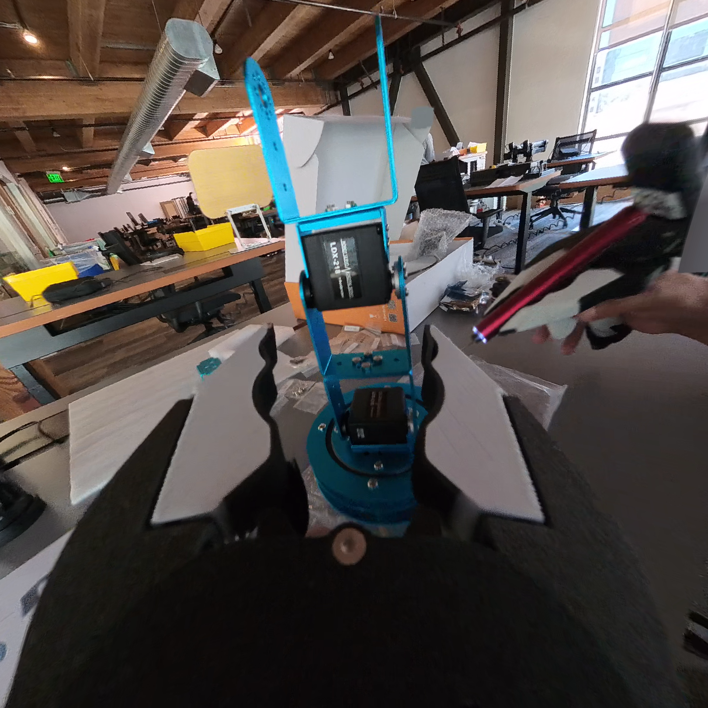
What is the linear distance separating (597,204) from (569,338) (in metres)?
5.369

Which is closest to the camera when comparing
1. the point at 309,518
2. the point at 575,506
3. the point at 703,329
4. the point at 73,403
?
the point at 575,506

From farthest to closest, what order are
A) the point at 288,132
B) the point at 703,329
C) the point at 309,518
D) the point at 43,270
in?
1. the point at 43,270
2. the point at 288,132
3. the point at 703,329
4. the point at 309,518

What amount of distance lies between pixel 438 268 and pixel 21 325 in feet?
4.000

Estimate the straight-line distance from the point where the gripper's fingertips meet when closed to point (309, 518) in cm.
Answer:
19.5

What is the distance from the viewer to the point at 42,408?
20.45 inches

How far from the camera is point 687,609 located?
17.3cm

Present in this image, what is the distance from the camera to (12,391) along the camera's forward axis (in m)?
1.887

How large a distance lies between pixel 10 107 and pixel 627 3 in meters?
8.834

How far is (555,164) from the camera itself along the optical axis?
10.065 ft

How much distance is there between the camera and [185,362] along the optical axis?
1.864 feet

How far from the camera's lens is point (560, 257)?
0.274 m

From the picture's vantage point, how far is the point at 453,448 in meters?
0.074

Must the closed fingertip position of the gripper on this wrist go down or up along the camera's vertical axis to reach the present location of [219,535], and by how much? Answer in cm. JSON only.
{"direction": "down", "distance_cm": 5.1}

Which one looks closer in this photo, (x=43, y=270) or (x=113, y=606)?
(x=113, y=606)

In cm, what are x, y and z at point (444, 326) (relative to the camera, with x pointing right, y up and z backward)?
(15.7, 4.7, -51.7)

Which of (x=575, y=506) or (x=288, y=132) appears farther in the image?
(x=288, y=132)

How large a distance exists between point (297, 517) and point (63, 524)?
9.97 inches

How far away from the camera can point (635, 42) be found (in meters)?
4.033

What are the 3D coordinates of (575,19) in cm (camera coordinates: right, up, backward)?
(315.8, 476.7, -423.6)

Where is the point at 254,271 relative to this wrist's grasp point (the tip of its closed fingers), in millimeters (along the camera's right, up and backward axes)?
(-451, 363, -1202)

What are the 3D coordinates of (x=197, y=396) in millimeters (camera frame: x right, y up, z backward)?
(-47, -13, -90)

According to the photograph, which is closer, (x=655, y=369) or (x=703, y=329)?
(x=703, y=329)

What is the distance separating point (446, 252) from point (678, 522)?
59.2 centimetres

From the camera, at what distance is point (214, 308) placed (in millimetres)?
2045

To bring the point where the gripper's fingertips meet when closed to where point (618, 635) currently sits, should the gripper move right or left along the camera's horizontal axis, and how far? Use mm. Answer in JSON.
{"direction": "right", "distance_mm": 40}

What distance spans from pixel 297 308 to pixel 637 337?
1.866ft
